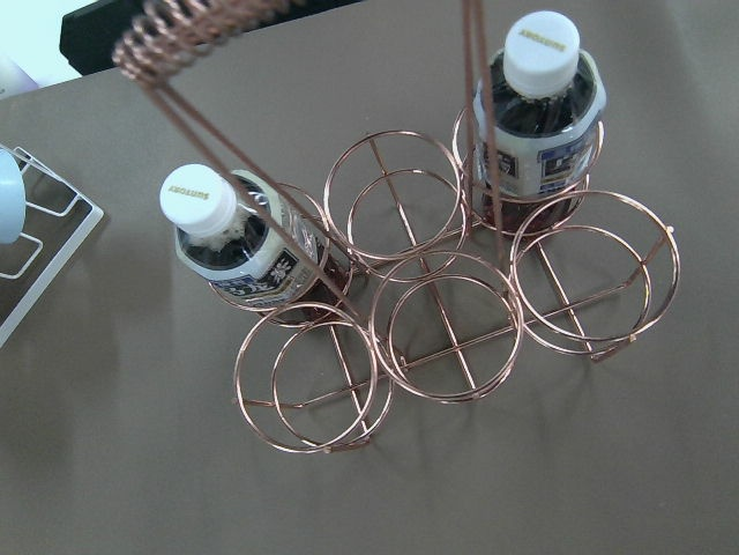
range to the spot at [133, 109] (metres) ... 0.53
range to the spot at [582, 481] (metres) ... 0.38
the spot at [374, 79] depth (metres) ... 0.49
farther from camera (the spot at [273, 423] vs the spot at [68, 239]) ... spot at [68, 239]
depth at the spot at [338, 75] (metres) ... 0.50
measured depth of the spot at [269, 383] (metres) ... 0.44
